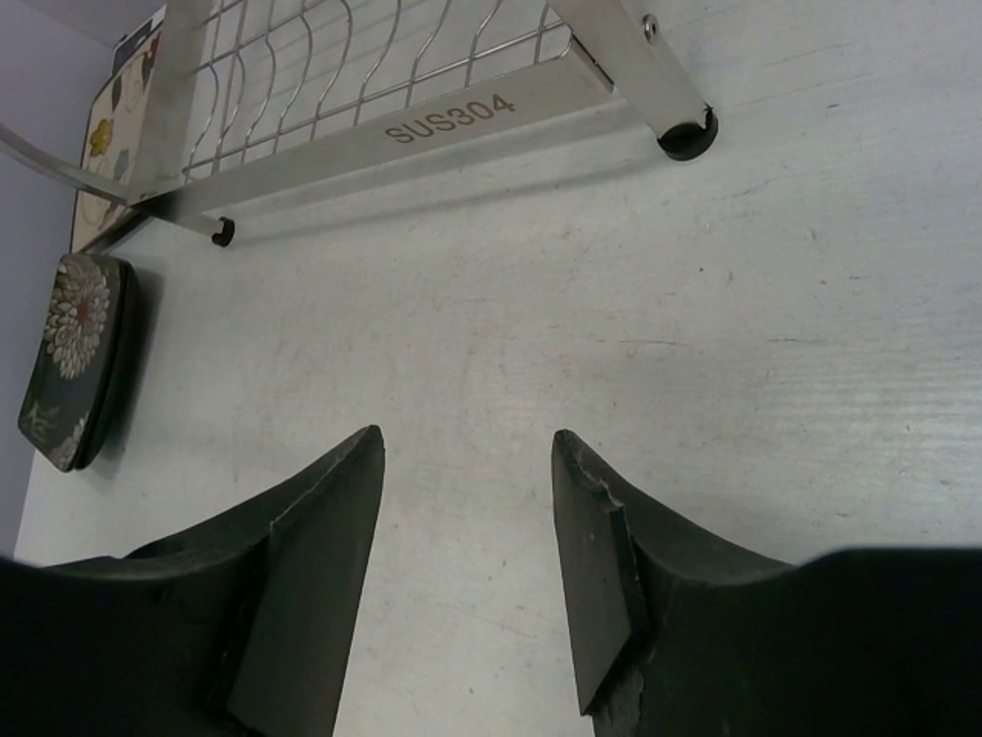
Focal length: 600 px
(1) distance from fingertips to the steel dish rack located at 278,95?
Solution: 0.421 m.
